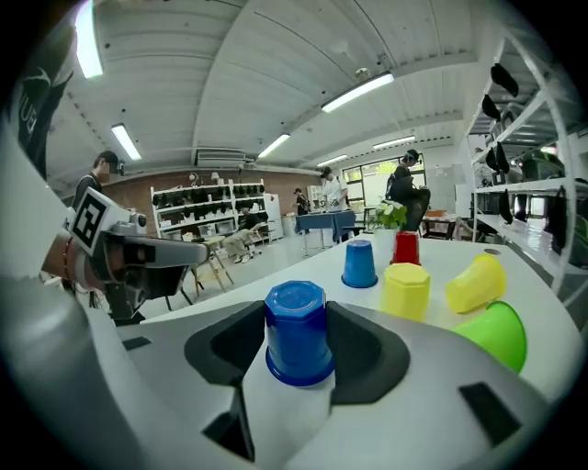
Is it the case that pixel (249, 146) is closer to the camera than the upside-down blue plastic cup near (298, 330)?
No
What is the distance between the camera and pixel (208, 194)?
3.17 meters
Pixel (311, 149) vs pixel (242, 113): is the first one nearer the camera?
No
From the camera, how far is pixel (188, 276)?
2.15 meters
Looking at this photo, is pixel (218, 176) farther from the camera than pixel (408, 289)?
Yes
